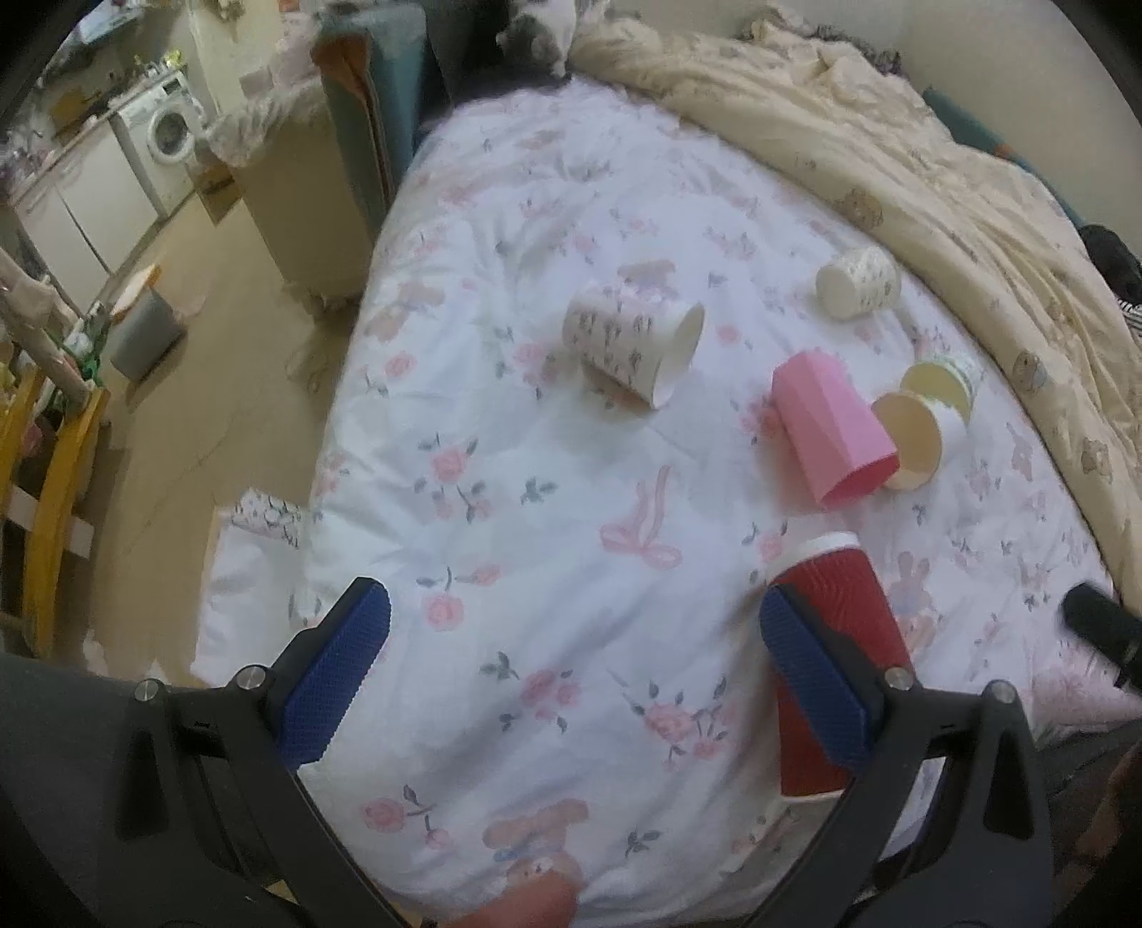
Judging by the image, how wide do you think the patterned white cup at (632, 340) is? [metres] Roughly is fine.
Something like 0.06 m.

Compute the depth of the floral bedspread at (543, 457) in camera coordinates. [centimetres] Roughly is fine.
26 cm, roughly.

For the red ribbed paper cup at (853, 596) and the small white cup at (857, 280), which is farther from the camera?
The small white cup, by depth.

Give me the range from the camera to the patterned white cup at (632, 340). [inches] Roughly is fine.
10 in, roughly.

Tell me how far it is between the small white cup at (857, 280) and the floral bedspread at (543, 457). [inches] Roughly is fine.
Best guess: 13 in.

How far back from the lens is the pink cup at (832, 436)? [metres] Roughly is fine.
Roughly 0.23 m from the viewpoint.

